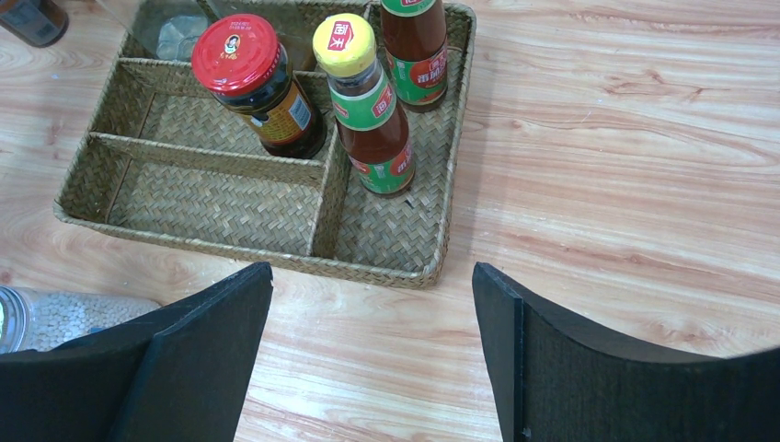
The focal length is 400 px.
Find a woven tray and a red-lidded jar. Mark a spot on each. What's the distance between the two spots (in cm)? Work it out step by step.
Woven tray: at (177, 183), depth ≈ 41.6 cm
Red-lidded jar: at (242, 66), depth ≈ 27.5 cm
Gap across the image ≈ 13.9 cm
Depth gap = 41.6 − 27.5 = 14.1 cm
Total distance = √(gap across the image² + depth gap²) = √(13.9² + 14.1²) = 19.8 cm
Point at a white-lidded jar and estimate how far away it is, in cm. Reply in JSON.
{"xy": [47, 318], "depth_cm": 26.8}
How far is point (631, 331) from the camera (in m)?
0.320
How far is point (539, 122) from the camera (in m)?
0.380
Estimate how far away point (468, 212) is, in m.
0.365
